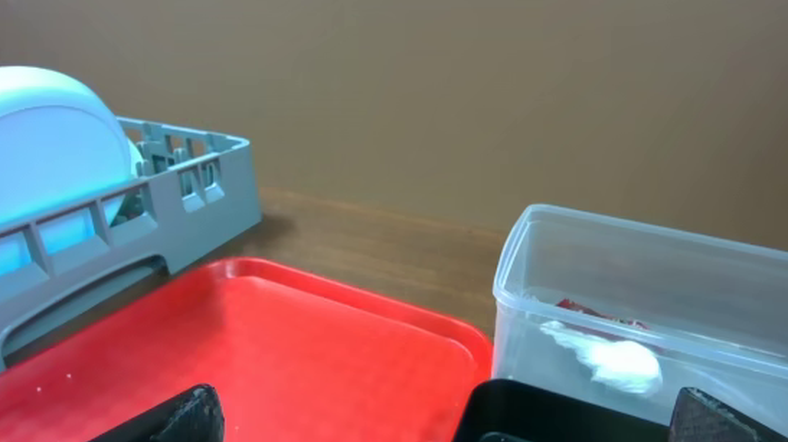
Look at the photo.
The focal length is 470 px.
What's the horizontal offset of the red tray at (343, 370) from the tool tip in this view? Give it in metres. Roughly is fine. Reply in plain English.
With respect to the gripper tips, the lateral displacement of the red tray at (343, 370) is 0.08 metres to the left.

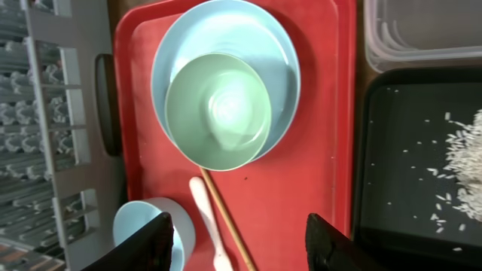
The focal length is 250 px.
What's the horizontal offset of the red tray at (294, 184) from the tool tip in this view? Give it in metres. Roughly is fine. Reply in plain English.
With respect to the gripper tips, the lateral displacement of the red tray at (294, 184) is 0.06 metres to the right.

